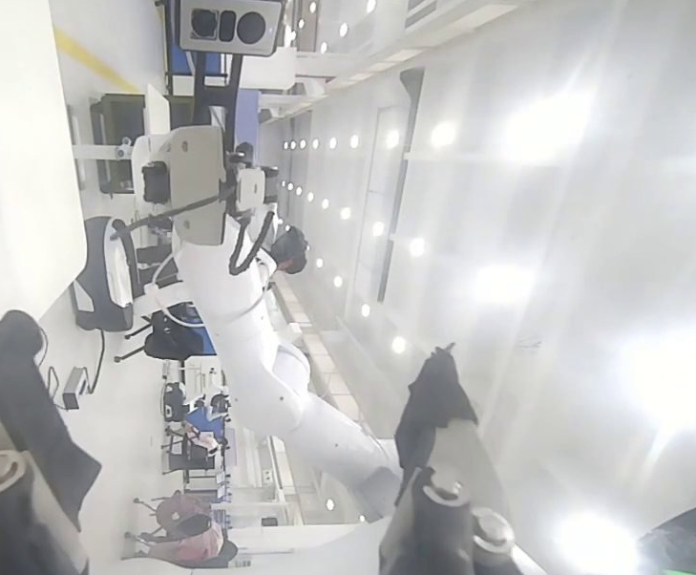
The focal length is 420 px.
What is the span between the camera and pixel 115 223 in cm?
236.2

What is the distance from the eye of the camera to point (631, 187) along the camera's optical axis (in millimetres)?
4072

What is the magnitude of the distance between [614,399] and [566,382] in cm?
37.2

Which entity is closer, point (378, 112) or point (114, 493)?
point (114, 493)

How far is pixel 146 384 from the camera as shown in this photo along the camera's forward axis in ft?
13.582

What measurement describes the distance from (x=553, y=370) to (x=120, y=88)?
14.986 feet

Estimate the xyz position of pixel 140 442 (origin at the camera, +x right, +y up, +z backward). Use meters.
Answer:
(-2.103, -1.577, -3.798)

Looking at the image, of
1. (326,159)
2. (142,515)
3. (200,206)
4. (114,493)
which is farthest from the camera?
(326,159)

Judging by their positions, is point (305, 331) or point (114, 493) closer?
point (114, 493)

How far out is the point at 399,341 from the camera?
5.941 m

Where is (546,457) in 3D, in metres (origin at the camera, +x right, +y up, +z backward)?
(1.652, -1.522, -4.087)

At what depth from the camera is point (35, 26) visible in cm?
57.8

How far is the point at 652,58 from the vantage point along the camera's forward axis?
4207 millimetres

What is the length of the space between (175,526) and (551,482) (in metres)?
3.455

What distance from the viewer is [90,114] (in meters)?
2.936

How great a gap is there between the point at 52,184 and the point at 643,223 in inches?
164.93

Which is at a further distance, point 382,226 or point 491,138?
point 382,226

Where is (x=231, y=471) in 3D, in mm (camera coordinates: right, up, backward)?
(-1558, -2483, -5243)

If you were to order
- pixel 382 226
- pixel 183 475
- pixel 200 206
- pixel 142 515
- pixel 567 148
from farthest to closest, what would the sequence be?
pixel 382 226
pixel 183 475
pixel 567 148
pixel 142 515
pixel 200 206

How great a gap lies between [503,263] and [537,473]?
2.017 meters

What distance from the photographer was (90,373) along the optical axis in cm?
251.0

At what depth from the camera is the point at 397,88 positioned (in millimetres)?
6591

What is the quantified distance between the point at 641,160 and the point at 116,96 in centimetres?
394.7
